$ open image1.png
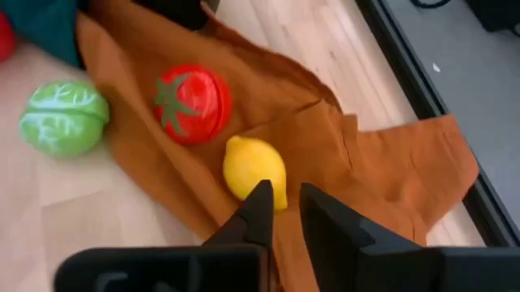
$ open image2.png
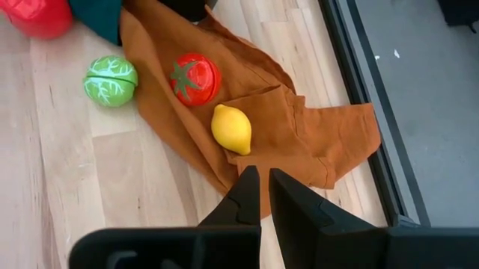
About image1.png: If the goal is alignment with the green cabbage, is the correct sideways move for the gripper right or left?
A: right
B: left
B
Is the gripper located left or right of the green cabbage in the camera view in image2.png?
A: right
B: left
A
